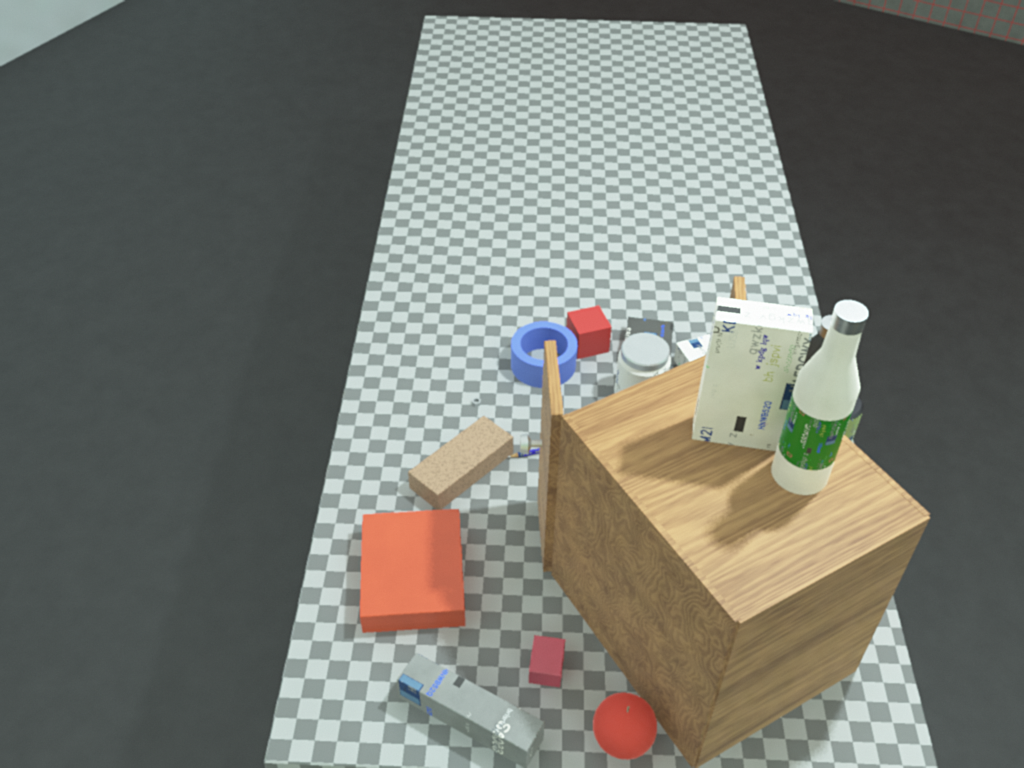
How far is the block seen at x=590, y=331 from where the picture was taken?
165.4 cm
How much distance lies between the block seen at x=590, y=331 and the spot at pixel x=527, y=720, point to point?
66.6 cm
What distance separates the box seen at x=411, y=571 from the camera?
134.7 cm
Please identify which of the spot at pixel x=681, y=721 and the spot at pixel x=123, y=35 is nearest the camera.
the spot at pixel x=681, y=721
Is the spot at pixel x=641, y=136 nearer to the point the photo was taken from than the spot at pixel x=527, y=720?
no
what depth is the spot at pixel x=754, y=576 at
102.1 cm
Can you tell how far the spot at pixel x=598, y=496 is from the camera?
116.1 cm
